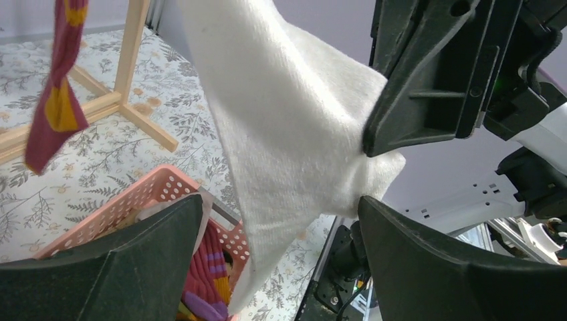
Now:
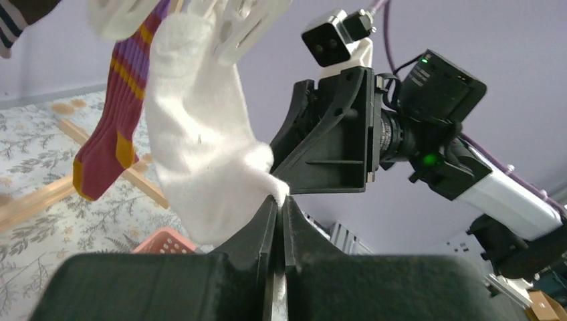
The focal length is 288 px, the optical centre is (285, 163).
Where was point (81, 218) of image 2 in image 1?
[82, 156]
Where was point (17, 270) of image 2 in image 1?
[18, 202]
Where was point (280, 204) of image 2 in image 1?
moved
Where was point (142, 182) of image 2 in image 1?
[147, 125]
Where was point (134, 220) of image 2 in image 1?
[138, 161]
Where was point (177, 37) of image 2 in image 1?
out of view
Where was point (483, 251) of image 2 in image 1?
[516, 191]
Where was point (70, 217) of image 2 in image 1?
[71, 154]
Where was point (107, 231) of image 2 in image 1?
[110, 170]
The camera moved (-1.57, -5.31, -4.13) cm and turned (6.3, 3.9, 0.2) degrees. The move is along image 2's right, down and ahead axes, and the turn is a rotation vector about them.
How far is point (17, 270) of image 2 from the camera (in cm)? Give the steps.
Match in image 1: (18, 202)
Lens distortion: small
Without the rotation = (18, 202) rotated by (-6.3, -3.9, -0.2) degrees = (-28, 240)
Shift in x = -28 - 17 = -45 px
Pixels from centre = -28 - 285 = -313 px
Depth = (focal length * move right - pixels from centre * move ahead) / shift = (288 * (-1.57) - (-313) * (-4.13)) / (-45) = (-452.16 - 1292.69) / (-45) = -1744.85 / (-45) = 38.8 cm
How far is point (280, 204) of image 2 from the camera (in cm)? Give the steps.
Match in image 1: it moved, so can't triangulate
Depth ~ 12.7 cm
